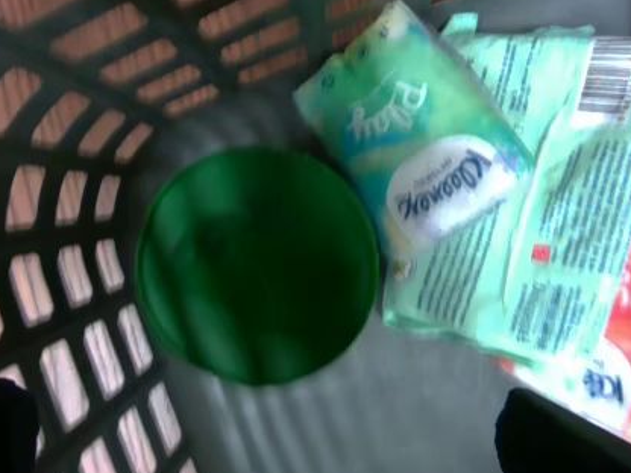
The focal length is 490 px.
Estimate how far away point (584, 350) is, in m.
0.155
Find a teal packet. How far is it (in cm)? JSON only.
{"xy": [510, 288], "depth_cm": 16.2}
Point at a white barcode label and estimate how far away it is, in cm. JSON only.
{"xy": [621, 55], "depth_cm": 15.3}
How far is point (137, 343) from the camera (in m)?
0.201
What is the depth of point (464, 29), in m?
0.185
